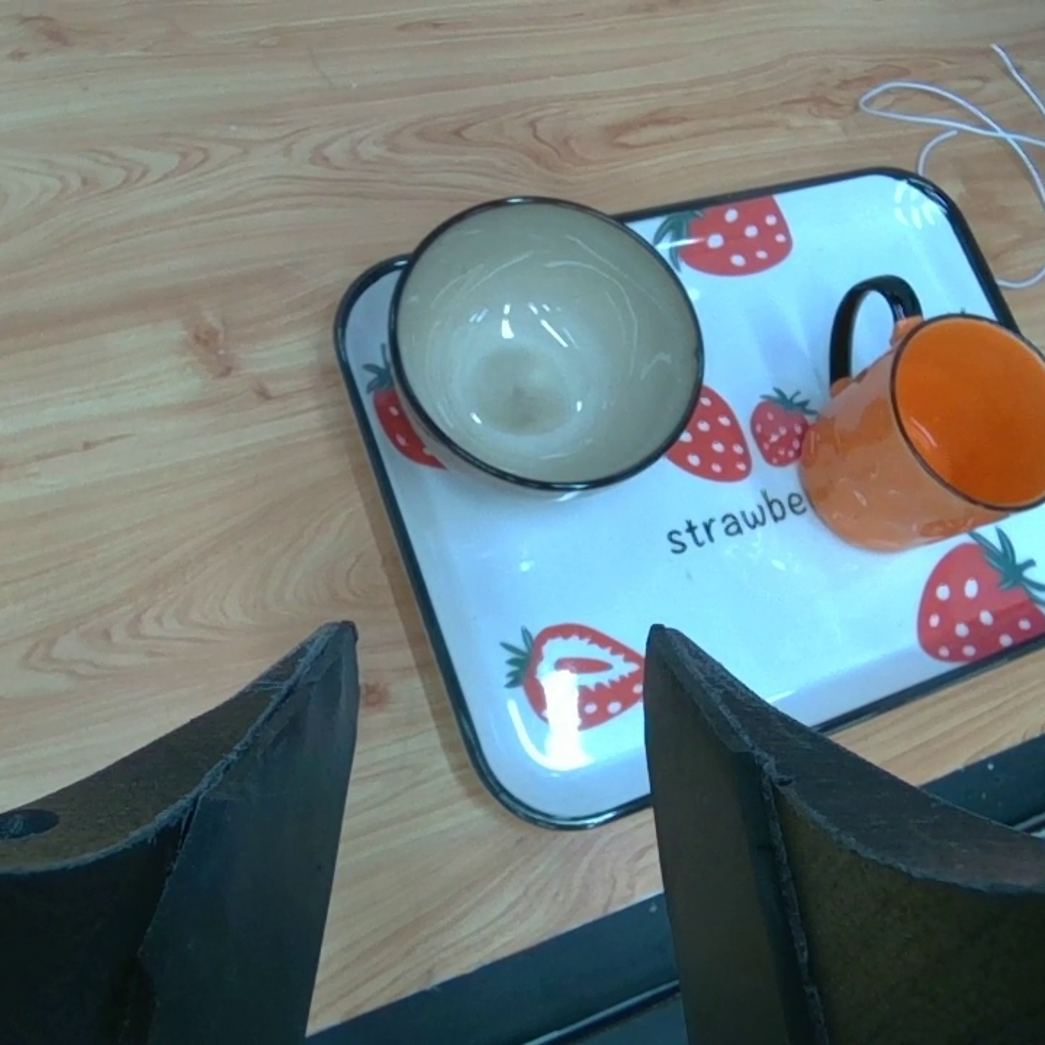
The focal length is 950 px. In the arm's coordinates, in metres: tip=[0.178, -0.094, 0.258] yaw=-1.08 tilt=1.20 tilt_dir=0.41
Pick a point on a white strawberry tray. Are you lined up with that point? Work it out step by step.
White strawberry tray: pixel (695, 549)
Where the gripper would land if lowered vertically: (377, 765)
Error right in the picture ≈ 0.144 m
Error up in the picture ≈ 0.101 m
Picture right, in the arm's axes = (cos(yaw), sin(yaw)) = (cos(-1.08), sin(-1.08)) = (0.471, -0.882)
Picture up, in the arm's axes = (-sin(yaw), cos(yaw)) = (0.882, 0.471)
Move = error right × picture right + error up × picture up = 0.144 × (0.471, -0.882) + 0.101 × (0.882, 0.471) = (0.157, -0.079) m
New position = tip + move = (0.178, -0.094) + (0.157, -0.079) = (0.335, -0.173) m
Length of the move = √(0.157² + (-0.079)²) = 0.176 m
Lined up (within 0.02 m)? 0.176 ≥ 0.02, so no
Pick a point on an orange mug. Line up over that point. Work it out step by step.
Orange mug: pixel (965, 389)
Where the gripper would land if lowered vertically: (377, 765)
Error right in the picture ≈ 0.256 m
Error up in the picture ≈ 0.168 m
Picture right, in the arm's axes = (cos(yaw), sin(yaw)) = (cos(-1.08), sin(-1.08)) = (0.471, -0.882)
Picture up, in the arm's axes = (-sin(yaw), cos(yaw)) = (0.882, 0.471)
Move = error right × picture right + error up × picture up = 0.256 × (0.471, -0.882) + 0.168 × (0.882, 0.471) = (0.269, -0.147) m
New position = tip + move = (0.178, -0.094) + (0.269, -0.147) = (0.447, -0.241) m
Length of the move = √(0.269² + (-0.147)²) = 0.307 m
Lined up to begin with (within 0.02 m)? 0.307 ≥ 0.02, so no
